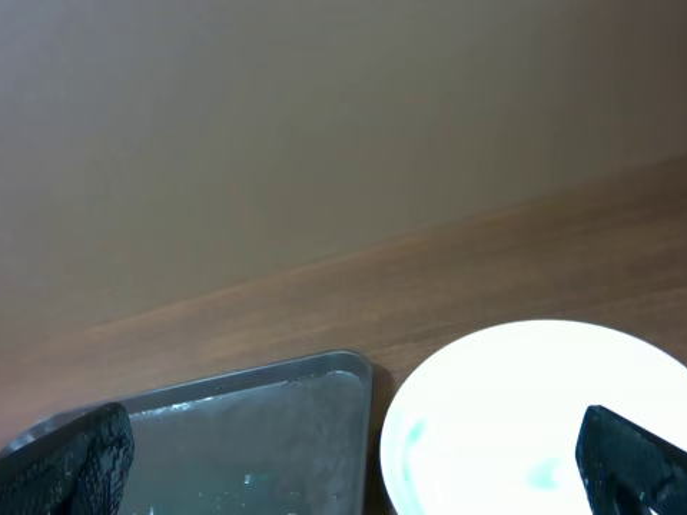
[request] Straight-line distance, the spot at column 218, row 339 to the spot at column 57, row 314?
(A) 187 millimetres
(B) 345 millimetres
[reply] B
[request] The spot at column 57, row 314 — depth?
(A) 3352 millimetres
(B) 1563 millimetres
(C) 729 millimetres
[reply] C
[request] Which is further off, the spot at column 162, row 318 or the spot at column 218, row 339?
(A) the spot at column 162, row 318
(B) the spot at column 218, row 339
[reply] A
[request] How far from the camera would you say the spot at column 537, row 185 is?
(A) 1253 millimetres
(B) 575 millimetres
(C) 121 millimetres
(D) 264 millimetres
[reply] B
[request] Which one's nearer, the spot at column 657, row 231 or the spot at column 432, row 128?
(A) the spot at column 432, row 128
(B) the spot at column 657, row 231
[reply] B
